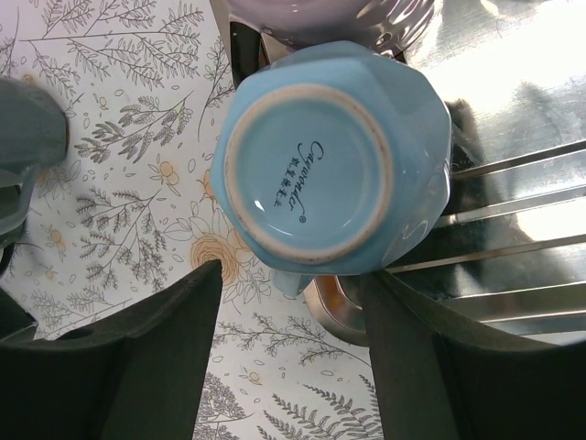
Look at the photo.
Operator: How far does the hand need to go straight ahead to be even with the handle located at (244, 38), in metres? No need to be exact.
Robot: ~0.05 metres.
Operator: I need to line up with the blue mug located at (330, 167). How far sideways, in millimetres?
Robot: Right: 11 millimetres.
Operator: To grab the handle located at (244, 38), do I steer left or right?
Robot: Left.
